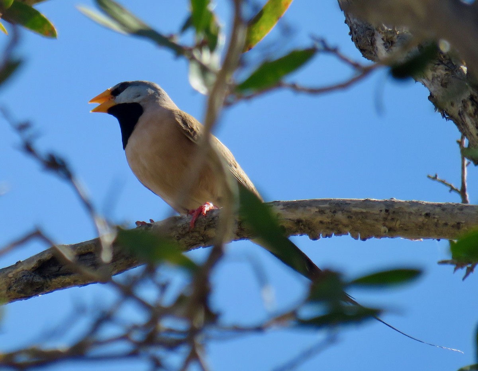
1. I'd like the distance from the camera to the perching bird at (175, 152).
roughly 29.7 cm
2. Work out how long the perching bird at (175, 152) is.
roughly 15.3 cm
